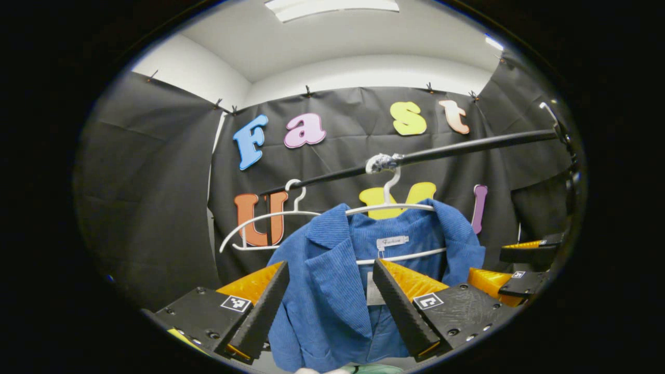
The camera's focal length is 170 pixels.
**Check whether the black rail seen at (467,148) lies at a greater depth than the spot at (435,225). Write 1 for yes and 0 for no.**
0

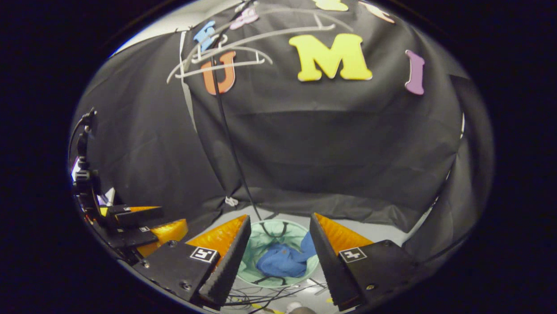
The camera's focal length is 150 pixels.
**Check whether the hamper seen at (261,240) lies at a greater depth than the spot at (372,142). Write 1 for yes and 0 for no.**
0

